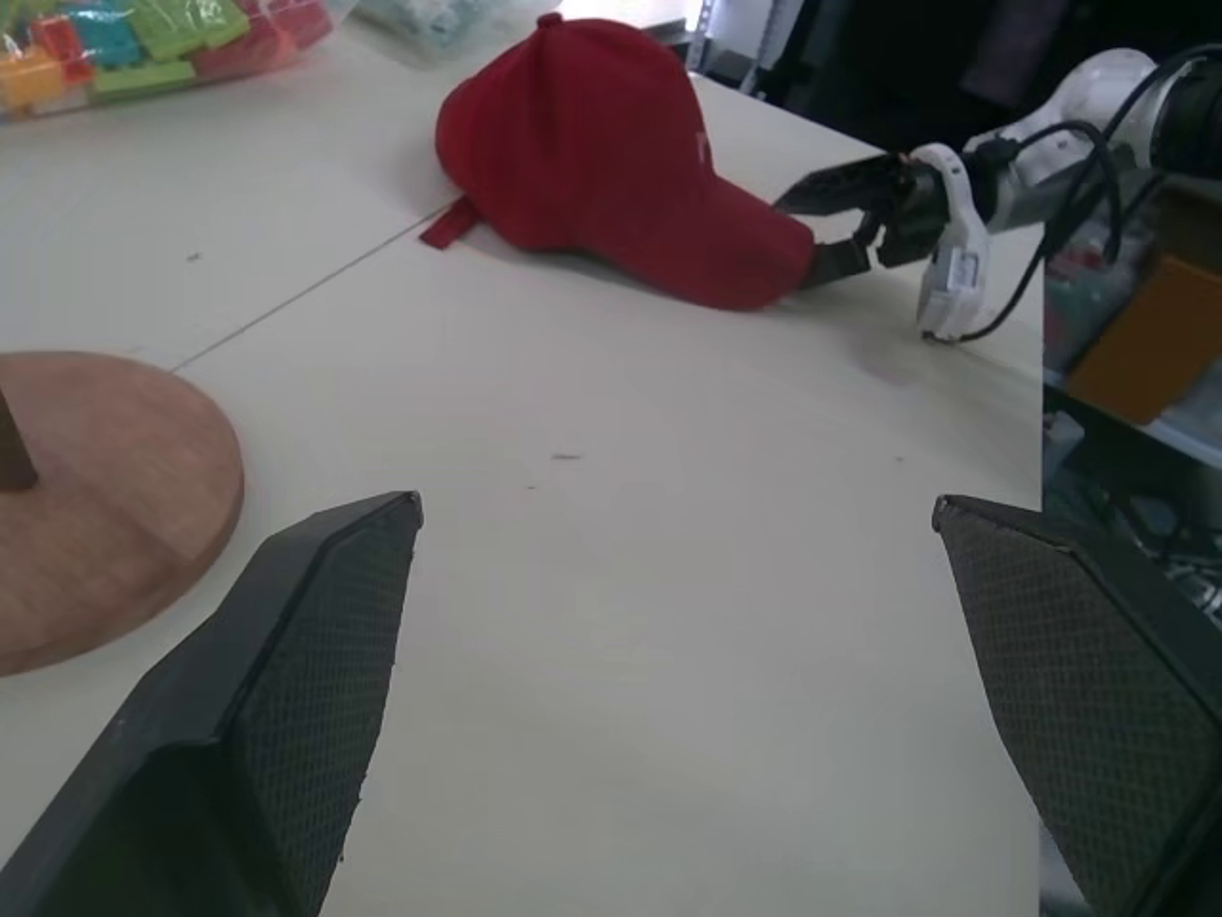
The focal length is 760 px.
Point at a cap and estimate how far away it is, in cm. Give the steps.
Location: (594, 155)
Endpoints: (611, 263), (660, 43)
Span in pixels = √((660 − 611)² + (263 − 43)²) = 225 px
Actual span ≈ 13.7 cm
Distance from the camera = focal length × actual span / span in pixels = 760 × 13.7 / 225 = 46.3 cm
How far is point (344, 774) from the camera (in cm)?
7.5
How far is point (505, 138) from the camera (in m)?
0.429
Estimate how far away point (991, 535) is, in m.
0.089
